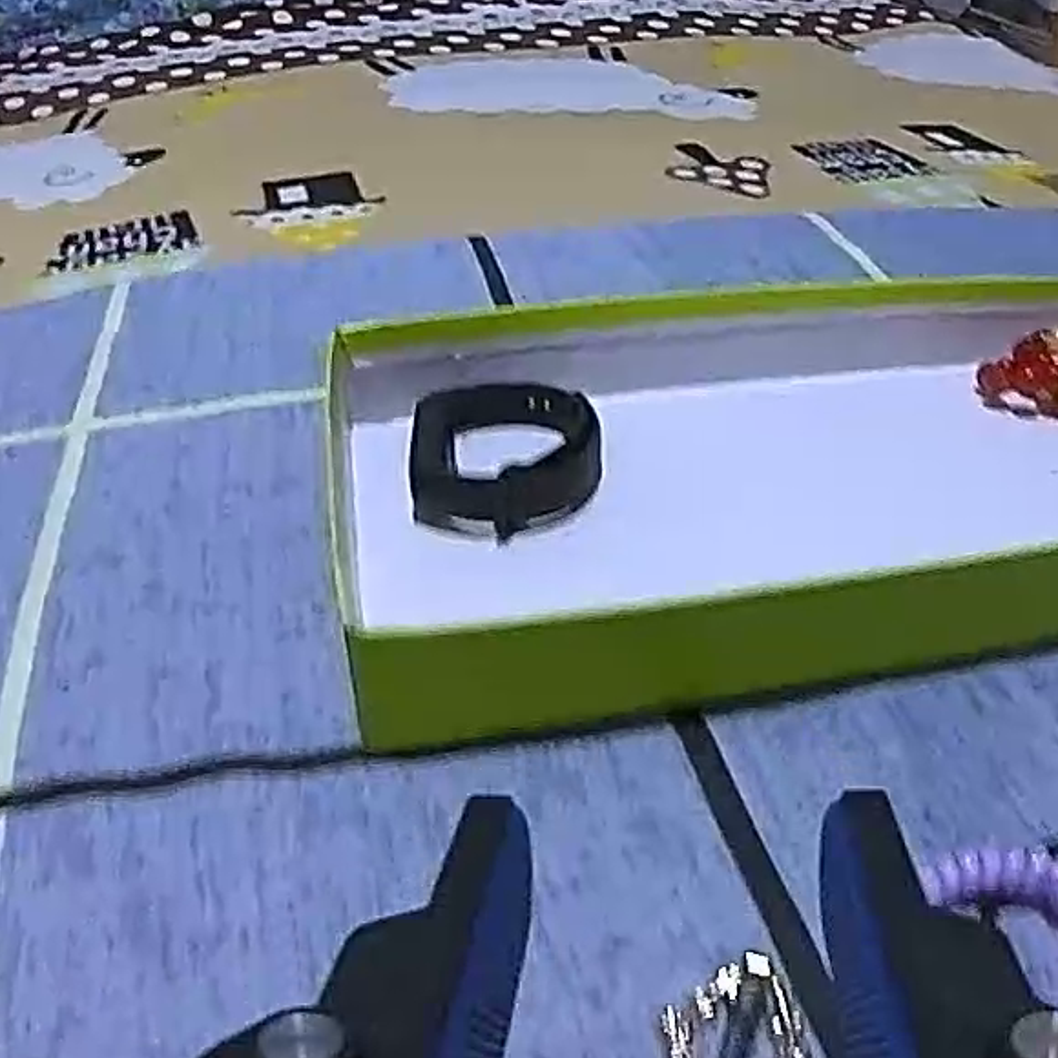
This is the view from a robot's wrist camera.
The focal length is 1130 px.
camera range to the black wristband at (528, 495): 29.8 cm
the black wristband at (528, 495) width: 5.2 cm
